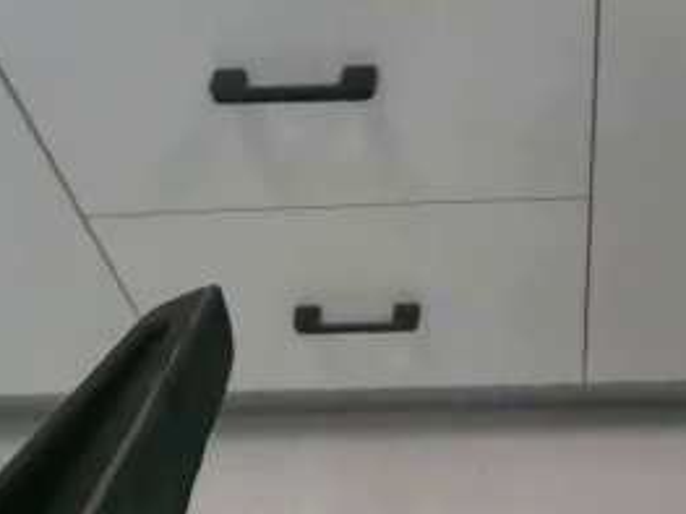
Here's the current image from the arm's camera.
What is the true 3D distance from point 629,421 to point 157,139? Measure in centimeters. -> Approximately 52.5 cm.
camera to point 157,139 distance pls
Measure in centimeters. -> 61.1 cm.
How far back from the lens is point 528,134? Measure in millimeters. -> Maybe 566 mm.
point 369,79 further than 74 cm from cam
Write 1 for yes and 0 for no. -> 0
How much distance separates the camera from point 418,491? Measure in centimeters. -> The depth is 81.9 cm.
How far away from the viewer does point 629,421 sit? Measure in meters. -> It's roughly 0.824 m from the lens.
